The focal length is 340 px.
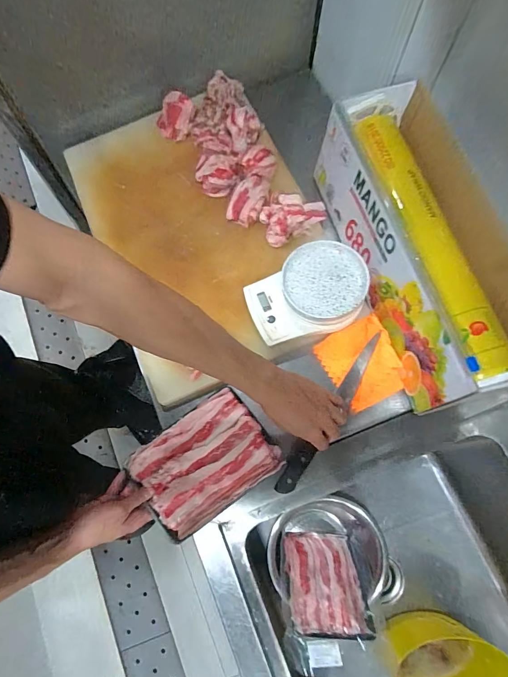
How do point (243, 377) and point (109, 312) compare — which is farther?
point (243, 377)

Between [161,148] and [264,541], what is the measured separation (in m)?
0.879

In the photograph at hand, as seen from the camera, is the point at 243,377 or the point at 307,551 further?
the point at 307,551

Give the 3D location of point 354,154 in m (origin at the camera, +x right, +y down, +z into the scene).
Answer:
(0.148, -0.271, 0.605)

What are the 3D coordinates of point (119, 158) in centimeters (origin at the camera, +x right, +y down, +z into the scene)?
(-28.3, -35.2, 75.0)

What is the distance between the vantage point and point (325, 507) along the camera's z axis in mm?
772

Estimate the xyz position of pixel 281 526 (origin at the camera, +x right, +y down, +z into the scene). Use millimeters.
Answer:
(63, 458, 762)

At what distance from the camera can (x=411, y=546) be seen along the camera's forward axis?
78.1 cm

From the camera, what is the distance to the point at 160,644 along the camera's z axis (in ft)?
3.325

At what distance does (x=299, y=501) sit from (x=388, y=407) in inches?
8.81

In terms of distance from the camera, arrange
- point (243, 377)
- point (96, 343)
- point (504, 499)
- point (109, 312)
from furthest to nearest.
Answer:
point (96, 343), point (504, 499), point (243, 377), point (109, 312)

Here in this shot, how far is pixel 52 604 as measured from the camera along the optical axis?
1.019 meters

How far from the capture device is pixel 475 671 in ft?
1.886

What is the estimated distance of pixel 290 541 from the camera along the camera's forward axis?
0.743 meters

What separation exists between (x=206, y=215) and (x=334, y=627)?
2.711 feet

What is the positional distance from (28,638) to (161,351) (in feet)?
4.549

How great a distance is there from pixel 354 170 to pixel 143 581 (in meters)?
1.371

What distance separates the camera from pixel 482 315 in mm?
516

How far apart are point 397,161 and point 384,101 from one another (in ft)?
0.364

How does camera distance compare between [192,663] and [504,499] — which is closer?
[504,499]

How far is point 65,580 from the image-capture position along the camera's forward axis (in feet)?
3.523

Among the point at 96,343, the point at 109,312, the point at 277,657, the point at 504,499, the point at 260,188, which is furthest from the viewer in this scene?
the point at 96,343

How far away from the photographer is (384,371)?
55.4cm
